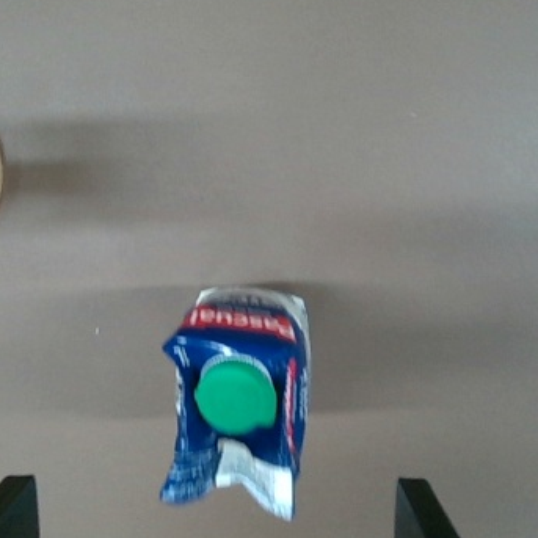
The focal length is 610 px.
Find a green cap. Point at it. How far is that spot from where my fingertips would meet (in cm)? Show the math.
Where the fingertips would meet: pixel (216, 514), depth ≈ 16.4 cm
Green cap: pixel (237, 396), depth ≈ 26.0 cm
Ahead = object depth - fingertip depth = 26.0 - 16.4 = 9.6 cm
Right of the fingertips ≈ 0.3 cm
Down from the fingertips ≈ -1.4 cm
Distance = √(ahead² + right² + down²) = √(9.6² + 0.3² + (-1.4)²) = 9.7 cm
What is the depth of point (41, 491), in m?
0.472
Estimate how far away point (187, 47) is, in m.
0.424
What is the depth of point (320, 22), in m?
0.421
